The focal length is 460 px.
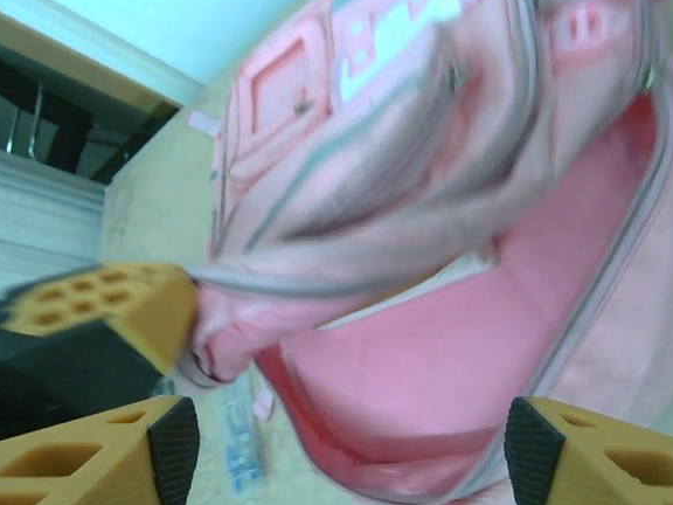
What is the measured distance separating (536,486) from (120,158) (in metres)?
2.97

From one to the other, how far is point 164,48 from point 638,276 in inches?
26.58

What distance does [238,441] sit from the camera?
43.7 cm

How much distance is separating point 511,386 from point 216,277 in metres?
0.16

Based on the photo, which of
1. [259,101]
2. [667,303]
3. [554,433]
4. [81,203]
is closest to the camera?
[554,433]

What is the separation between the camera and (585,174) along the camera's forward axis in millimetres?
242

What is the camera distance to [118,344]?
159mm

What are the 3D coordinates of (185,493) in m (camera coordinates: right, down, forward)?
(-0.030, 0.048, 0.091)

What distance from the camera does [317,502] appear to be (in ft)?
1.17

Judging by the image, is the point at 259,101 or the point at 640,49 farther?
the point at 259,101

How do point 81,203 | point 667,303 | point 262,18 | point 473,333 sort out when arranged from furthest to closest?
point 81,203, point 262,18, point 473,333, point 667,303

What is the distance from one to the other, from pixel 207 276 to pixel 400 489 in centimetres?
16.6

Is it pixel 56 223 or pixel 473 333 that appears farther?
pixel 56 223

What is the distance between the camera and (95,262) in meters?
0.82

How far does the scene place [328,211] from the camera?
19.9 cm

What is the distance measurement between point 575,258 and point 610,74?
9.2 centimetres

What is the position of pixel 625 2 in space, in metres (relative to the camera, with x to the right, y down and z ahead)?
(0.135, -0.117, 0.207)

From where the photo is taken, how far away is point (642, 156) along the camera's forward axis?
0.23m

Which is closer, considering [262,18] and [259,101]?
[259,101]

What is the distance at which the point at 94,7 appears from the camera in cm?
59.4

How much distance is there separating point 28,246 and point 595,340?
827 millimetres

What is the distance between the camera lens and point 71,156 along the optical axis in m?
2.49

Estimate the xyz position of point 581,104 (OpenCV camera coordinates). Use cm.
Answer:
(11.2, -6.7, 20.3)
